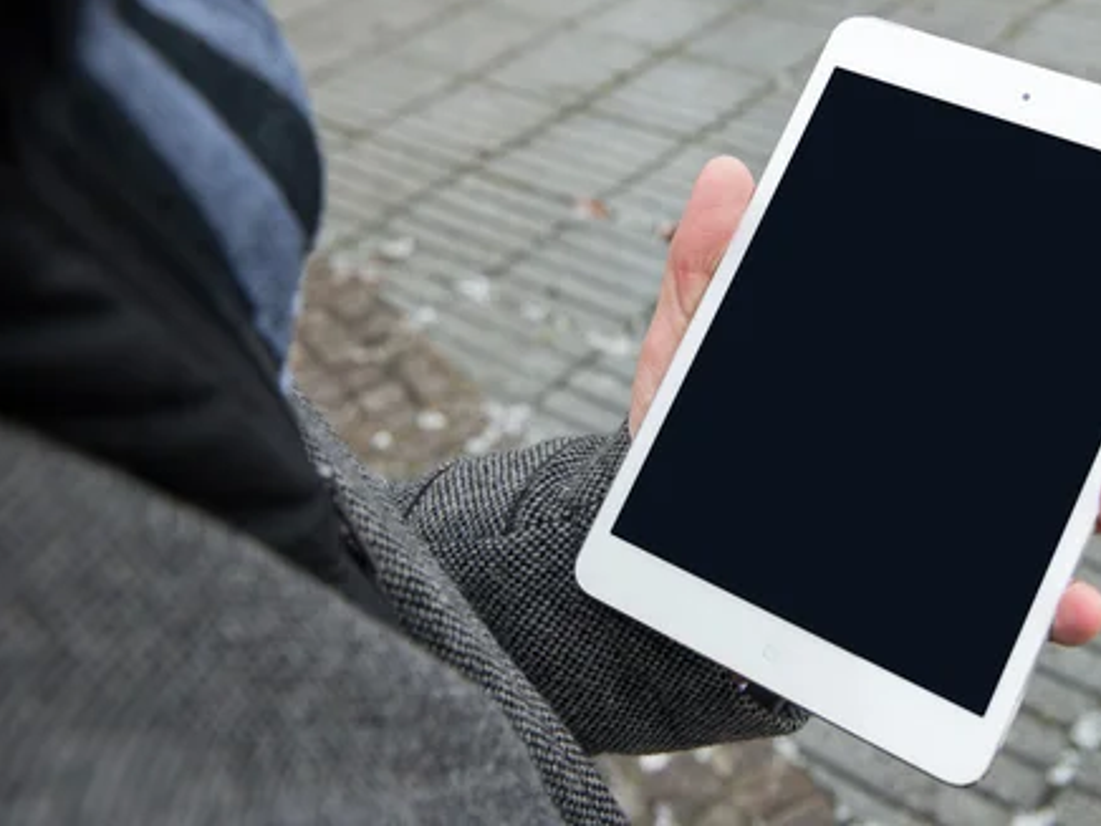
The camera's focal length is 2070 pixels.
I want to know how far the white tablet located at <912, 385> is from the camera. Answer in a sentence.
From the lens, the white tablet located at <912, 385> is about 59.2 cm away.

